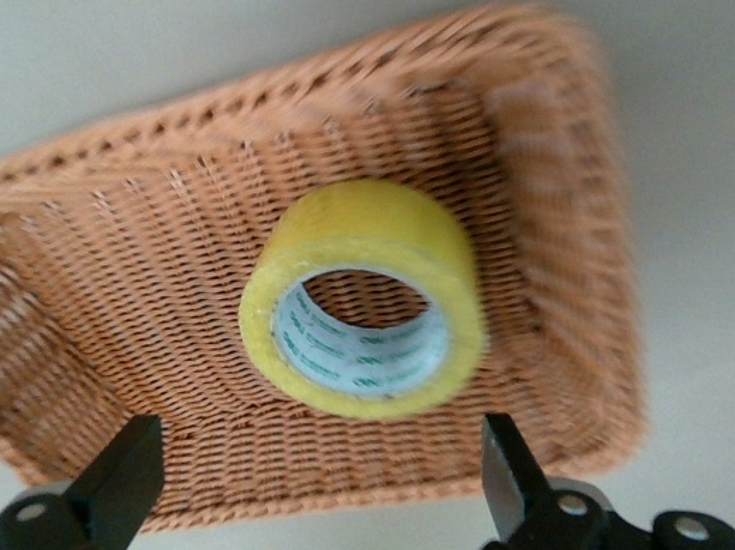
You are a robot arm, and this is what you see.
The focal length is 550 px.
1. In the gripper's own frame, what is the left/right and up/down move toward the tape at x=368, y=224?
Move the gripper 0.6 in to the right and 2.1 in up.
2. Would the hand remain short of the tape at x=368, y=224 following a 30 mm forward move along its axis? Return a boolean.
True
